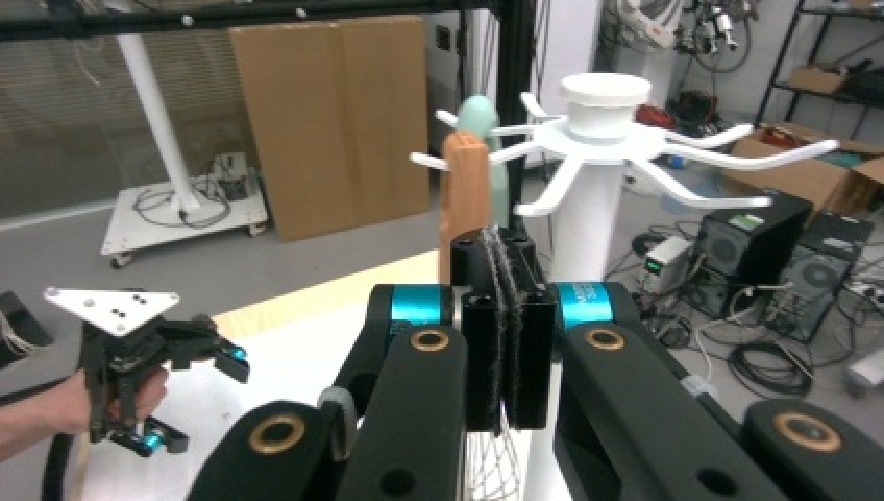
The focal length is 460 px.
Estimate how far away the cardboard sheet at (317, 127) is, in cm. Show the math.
Physical span: about 73.9 cm
Endpoints: (253, 135), (427, 116)
Span in the image = sqrt((427 - 253)^2 + (135 - 116)^2) = 175 px
Depth = focal length * physical span / span in the image = 460 * 73.9 / 175 = 194.3 cm
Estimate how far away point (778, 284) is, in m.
1.45
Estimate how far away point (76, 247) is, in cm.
207.5
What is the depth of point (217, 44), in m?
2.17
